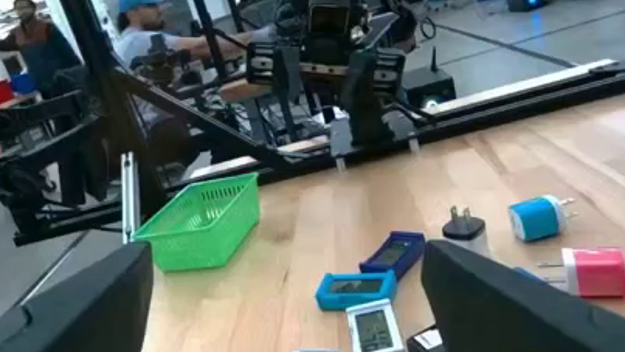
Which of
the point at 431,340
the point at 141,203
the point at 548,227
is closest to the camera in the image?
the point at 431,340

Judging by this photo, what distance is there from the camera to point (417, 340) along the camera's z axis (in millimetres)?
334

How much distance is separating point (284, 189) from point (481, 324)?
0.659m

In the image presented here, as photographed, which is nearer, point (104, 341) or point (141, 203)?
point (104, 341)

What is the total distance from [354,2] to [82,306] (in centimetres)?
58.4

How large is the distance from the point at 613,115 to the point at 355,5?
0.350m

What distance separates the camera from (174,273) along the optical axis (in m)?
0.578

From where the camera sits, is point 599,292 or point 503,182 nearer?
point 599,292

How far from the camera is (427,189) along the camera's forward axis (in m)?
0.612

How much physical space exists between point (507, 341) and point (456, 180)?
54.9cm

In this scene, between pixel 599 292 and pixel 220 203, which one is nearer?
pixel 599 292

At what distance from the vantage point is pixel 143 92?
728mm

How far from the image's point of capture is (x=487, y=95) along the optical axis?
862mm

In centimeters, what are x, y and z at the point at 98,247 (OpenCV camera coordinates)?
(-33.7, 11.2, 75.6)

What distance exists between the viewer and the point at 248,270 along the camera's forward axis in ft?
1.769

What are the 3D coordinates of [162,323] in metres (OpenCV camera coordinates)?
(-0.150, 0.146, 0.484)

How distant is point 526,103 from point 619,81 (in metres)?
0.115

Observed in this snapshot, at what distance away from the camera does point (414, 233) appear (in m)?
0.497

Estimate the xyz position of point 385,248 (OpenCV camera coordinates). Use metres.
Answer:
(0.066, 0.068, 0.483)

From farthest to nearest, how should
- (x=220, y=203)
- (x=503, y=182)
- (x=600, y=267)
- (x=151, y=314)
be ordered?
1. (x=220, y=203)
2. (x=503, y=182)
3. (x=151, y=314)
4. (x=600, y=267)

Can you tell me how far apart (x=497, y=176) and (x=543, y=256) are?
180mm

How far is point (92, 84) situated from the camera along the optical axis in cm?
73.5

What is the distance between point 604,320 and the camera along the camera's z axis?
0.246 ft
